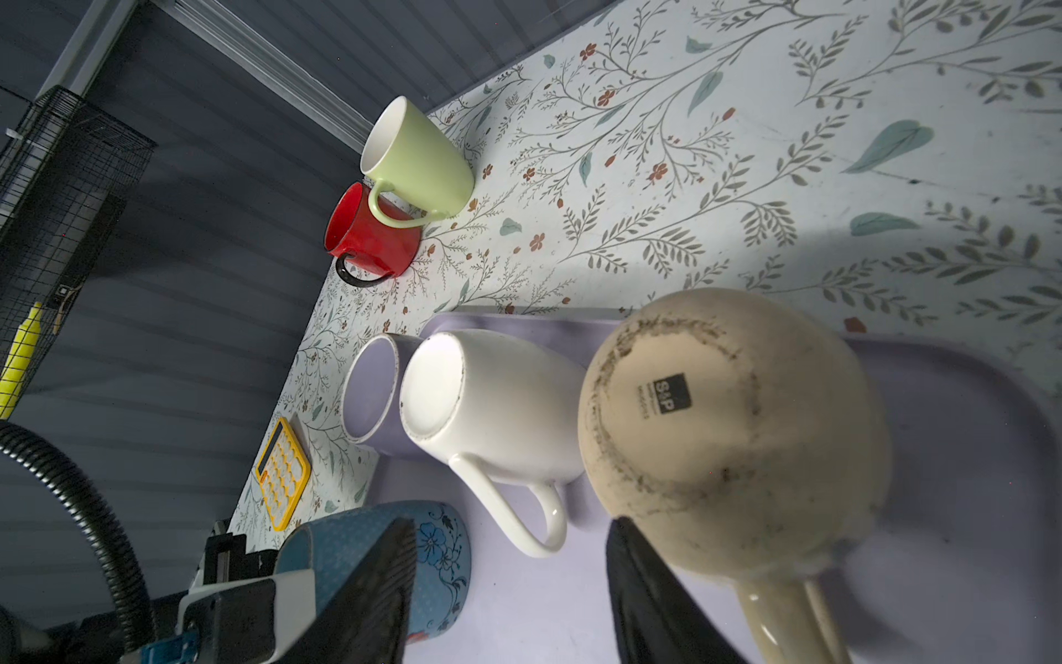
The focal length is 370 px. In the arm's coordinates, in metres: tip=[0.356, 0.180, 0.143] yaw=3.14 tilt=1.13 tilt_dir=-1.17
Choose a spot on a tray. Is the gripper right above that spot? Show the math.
Tray: at (946, 589)
Where the gripper would land: (681, 541)
Error right in the image ≈ 0.085 m
Error up in the image ≈ -0.015 m
Image right, in the arm's axes = (cos(yaw), sin(yaw)) = (cos(3.14), sin(3.14)) = (-1.000, 0.002)
Image up, in the arm's axes = (-sin(yaw), cos(yaw)) = (-0.002, -1.000)
Move = error right × image right + error up × image up = 0.085 × (-1.000, 0.002) + (-0.015) × (-0.002, -1.000) = (-0.085, 0.015) m
Goal = tip + move = (0.356, 0.180) + (-0.085, 0.015) = (0.271, 0.195) m
Length of the move = √((-0.085)² + 0.015²) = 0.086 m
Lined up (within 0.02 m)? 0.086 ≥ 0.02, so no
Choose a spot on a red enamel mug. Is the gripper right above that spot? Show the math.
Red enamel mug: at (378, 247)
Where the gripper would land: (681, 541)
Error right in the image ≈ -0.266 m
Error up in the image ≈ 0.288 m
Image right, in the arm's axes = (cos(yaw), sin(yaw)) = (cos(3.14), sin(3.14)) = (-1.000, 0.002)
Image up, in the arm's axes = (-sin(yaw), cos(yaw)) = (-0.002, -1.000)
Move = error right × image right + error up × image up = -0.266 × (-1.000, 0.002) + 0.288 × (-0.002, -1.000) = (0.265, -0.289) m
Goal = tip + move = (0.356, 0.180) + (0.265, -0.289) = (0.621, -0.109) m
Length of the move = √(0.265² + (-0.289)²) = 0.392 m
Lined up (within 0.02 m)? 0.392 ≥ 0.02, so no
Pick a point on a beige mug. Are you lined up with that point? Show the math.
Beige mug: at (735, 432)
Where the gripper would land: (681, 541)
Error right in the image ≈ 0.051 m
Error up in the image ≈ 0.023 m
Image right, in the arm's axes = (cos(yaw), sin(yaw)) = (cos(3.14), sin(3.14)) = (-1.000, 0.002)
Image up, in the arm's axes = (-sin(yaw), cos(yaw)) = (-0.002, -1.000)
Move = error right × image right + error up × image up = 0.051 × (-1.000, 0.002) + 0.023 × (-0.002, -1.000) = (-0.051, -0.023) m
Goal = tip + move = (0.356, 0.180) + (-0.051, -0.023) = (0.305, 0.157) m
Length of the move = √((-0.051)² + (-0.023)²) = 0.056 m
Lined up (within 0.02 m)? 0.056 ≥ 0.02, so no
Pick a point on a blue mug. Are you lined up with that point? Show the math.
Blue mug: at (326, 547)
Where the gripper would land: (681, 541)
Error right in the image ≈ -0.172 m
Error up in the image ≈ 0.000 m
Image right, in the arm's axes = (cos(yaw), sin(yaw)) = (cos(3.14), sin(3.14)) = (-1.000, 0.002)
Image up, in the arm's axes = (-sin(yaw), cos(yaw)) = (-0.002, -1.000)
Move = error right × image right + error up × image up = -0.172 × (-1.000, 0.002) + 0.000 × (-0.002, -1.000) = (0.172, 0.000) m
Goal = tip + move = (0.356, 0.180) + (0.172, 0.000) = (0.528, 0.180) m
Length of the move = √(0.172² + 0.000²) = 0.172 m
Lined up (within 0.02 m)? 0.172 ≥ 0.02, so no
